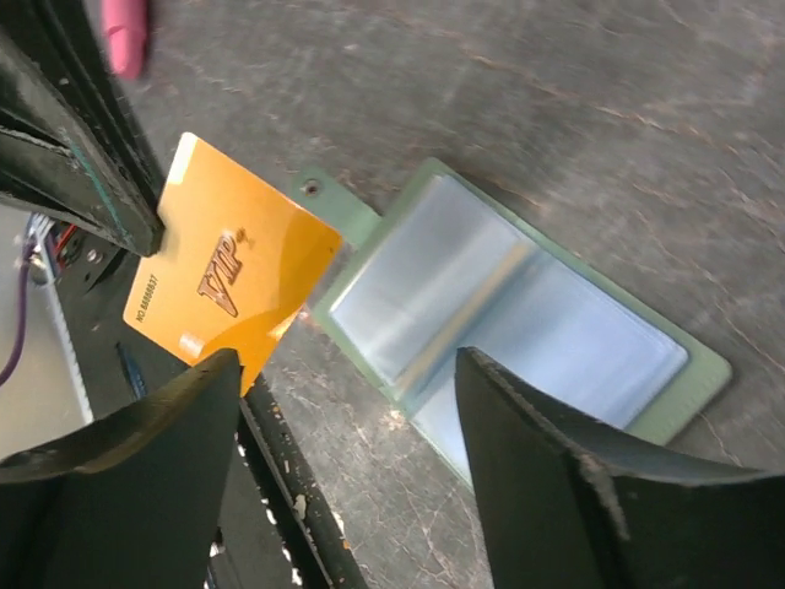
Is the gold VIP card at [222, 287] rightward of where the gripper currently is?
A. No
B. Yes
A.
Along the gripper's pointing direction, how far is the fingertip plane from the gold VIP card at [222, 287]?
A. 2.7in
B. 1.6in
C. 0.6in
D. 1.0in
D.
